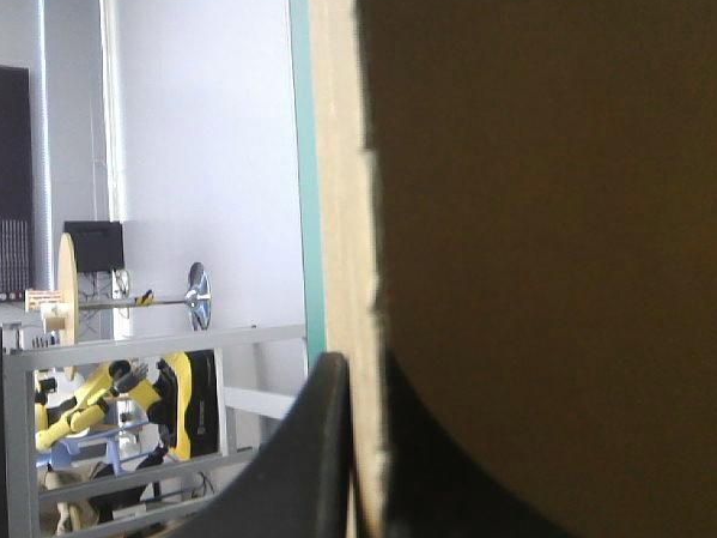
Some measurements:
Camera-wise, the surface at x=450, y=536 or the surface at x=71, y=198, which is closer?
Answer:
The surface at x=450, y=536.
Camera-wise, the surface at x=474, y=508 or the surface at x=6, y=152, which is closer?
Answer:
The surface at x=474, y=508.
Camera-wise, the surface at x=455, y=497 or the surface at x=54, y=215, which is closer?
Answer:
The surface at x=455, y=497.
Tell me the distance from the camera to the surface at x=7, y=242.
Answer:
3.62 meters.
